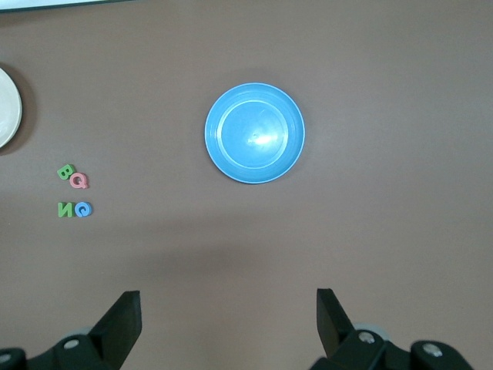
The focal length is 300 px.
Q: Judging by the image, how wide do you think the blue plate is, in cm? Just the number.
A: 19.7
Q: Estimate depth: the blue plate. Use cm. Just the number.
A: 60.2
